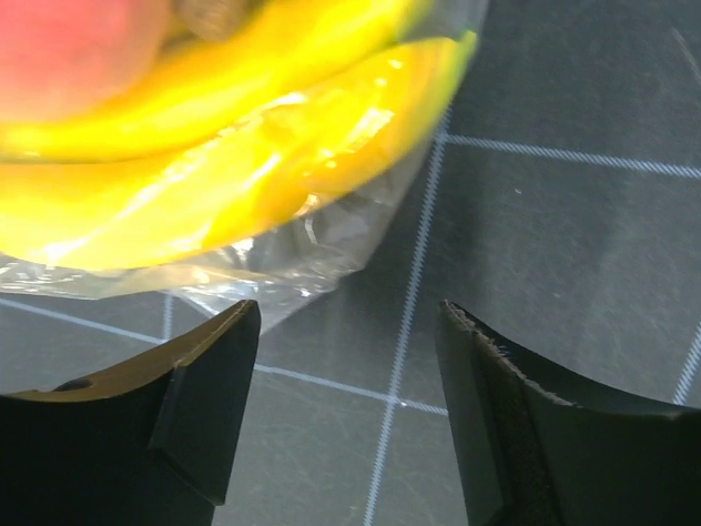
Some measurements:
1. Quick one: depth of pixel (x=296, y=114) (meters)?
0.115 m, roughly.
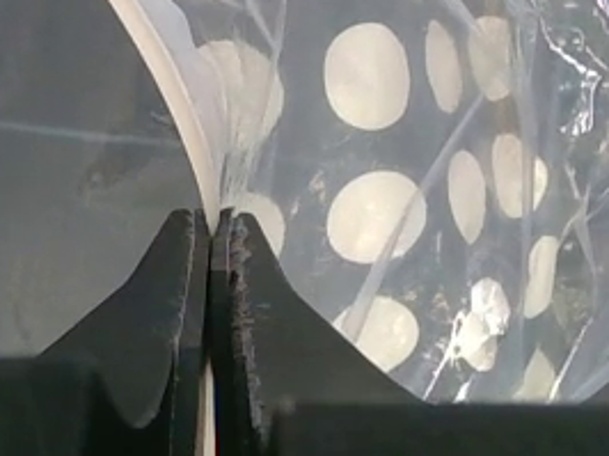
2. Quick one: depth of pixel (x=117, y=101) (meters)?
0.326 m, roughly.
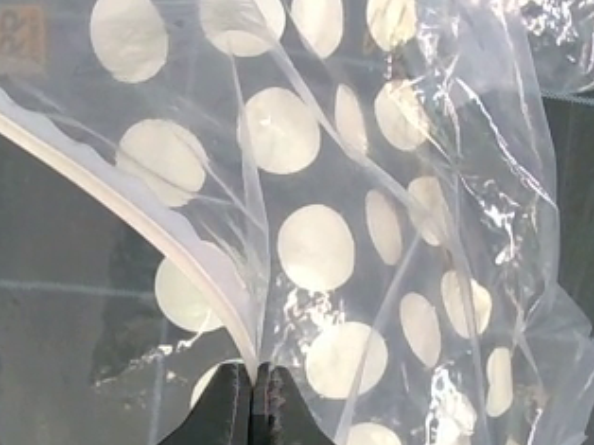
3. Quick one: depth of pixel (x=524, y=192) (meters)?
0.333 m, roughly.
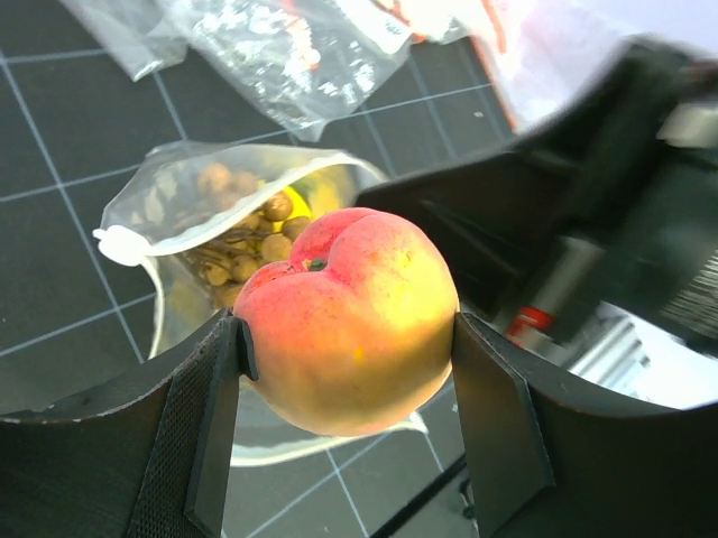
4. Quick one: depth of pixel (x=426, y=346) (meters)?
0.129 m, roughly.
